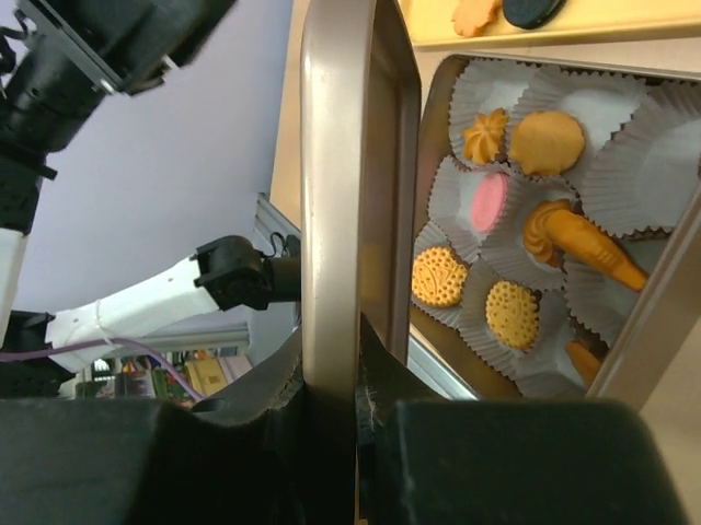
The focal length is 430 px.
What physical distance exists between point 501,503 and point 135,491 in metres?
0.03

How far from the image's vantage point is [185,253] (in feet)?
2.67

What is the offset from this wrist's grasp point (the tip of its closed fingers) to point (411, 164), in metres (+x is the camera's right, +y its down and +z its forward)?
(0.030, -0.062, 0.034)

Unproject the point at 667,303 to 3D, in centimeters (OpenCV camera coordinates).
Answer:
(13.3, 1.6, 18.1)

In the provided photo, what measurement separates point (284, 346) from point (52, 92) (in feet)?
1.11

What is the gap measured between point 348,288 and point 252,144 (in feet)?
2.48

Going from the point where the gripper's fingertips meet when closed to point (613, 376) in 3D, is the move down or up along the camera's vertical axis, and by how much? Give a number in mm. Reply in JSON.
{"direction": "down", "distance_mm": 30}

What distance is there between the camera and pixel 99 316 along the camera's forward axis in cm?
50.7

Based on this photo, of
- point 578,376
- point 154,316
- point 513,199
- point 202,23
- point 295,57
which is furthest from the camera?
point 295,57

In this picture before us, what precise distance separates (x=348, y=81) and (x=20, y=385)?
0.58 metres

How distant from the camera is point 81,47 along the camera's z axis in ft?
0.94

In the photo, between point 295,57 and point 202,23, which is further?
point 295,57

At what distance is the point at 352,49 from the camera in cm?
7.5

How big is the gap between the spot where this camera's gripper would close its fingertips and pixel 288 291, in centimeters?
42.1

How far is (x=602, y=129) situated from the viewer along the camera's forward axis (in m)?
0.23

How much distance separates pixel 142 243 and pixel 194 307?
0.32m

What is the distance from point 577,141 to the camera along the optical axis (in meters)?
0.24

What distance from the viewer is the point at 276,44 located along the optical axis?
2.389 ft

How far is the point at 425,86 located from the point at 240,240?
0.964 ft

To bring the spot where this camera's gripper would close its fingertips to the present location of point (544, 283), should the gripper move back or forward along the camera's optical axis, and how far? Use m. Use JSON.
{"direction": "forward", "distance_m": 0.103}

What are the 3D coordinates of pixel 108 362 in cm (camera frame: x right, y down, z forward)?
(-40.7, 16.2, 71.6)

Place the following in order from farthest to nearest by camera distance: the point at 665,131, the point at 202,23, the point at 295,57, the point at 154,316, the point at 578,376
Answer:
the point at 295,57
the point at 154,316
the point at 202,23
the point at 578,376
the point at 665,131

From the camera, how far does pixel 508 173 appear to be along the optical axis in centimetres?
27.3

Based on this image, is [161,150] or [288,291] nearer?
[288,291]

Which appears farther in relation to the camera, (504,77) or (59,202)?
(59,202)

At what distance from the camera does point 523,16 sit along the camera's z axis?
27.2 centimetres

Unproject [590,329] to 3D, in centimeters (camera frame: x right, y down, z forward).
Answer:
(12.5, 3.4, 22.4)
